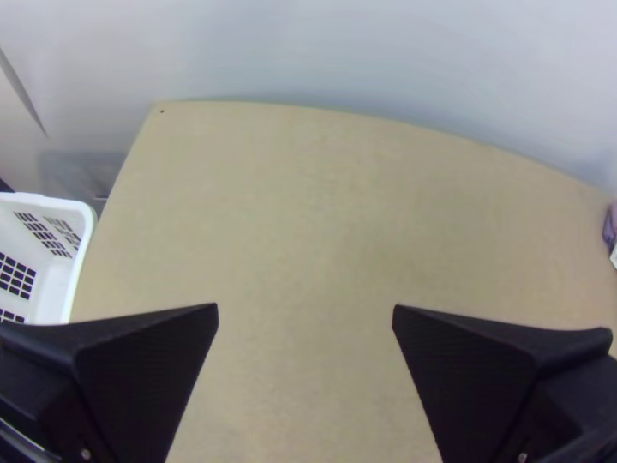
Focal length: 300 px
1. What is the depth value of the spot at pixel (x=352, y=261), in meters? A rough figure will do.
I'd say 0.35 m.
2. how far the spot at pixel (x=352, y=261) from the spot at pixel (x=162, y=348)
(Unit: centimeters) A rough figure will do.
The distance is about 30 cm.
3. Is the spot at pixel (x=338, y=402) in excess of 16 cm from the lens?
yes
